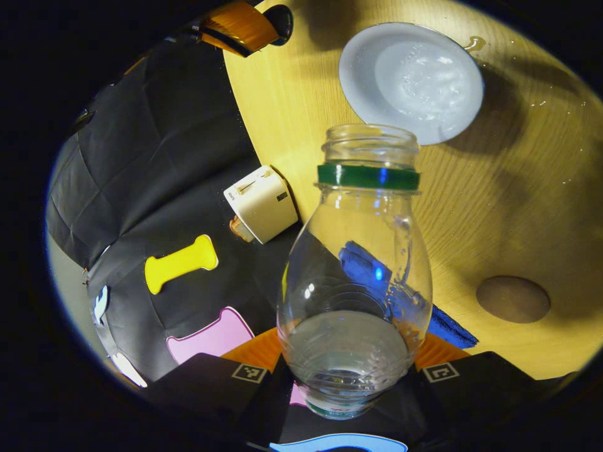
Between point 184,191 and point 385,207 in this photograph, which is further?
point 184,191

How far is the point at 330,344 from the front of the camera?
0.207 feet

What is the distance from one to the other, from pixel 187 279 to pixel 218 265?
4.63 inches

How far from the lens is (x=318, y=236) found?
0.237ft

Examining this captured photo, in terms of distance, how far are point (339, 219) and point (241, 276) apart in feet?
1.821

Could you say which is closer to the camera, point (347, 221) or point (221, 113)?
point (347, 221)

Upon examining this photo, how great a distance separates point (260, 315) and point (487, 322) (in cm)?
54.3

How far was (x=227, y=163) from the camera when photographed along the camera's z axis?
2.289 feet

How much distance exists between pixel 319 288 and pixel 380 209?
0.039m

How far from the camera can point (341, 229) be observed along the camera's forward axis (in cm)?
6.8

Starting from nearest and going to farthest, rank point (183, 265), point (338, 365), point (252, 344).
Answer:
1. point (338, 365)
2. point (252, 344)
3. point (183, 265)

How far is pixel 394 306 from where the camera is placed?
0.201 ft

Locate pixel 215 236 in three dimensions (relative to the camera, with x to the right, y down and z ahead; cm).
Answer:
(-27.1, 3.7, 58.6)

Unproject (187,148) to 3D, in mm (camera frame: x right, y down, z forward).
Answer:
(-464, -336, 645)

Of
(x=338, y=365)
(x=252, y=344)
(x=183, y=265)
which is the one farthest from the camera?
(x=183, y=265)

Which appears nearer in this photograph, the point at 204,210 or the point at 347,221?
the point at 347,221

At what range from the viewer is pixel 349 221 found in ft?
0.224

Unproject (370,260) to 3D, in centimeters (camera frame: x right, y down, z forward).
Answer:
(2.3, 1.4, 6.4)

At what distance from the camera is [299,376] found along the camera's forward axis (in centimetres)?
6.4

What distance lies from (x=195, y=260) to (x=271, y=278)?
9.57 inches

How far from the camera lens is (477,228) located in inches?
4.50

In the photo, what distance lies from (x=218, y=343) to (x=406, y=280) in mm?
507

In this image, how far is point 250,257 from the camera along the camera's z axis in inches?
23.20
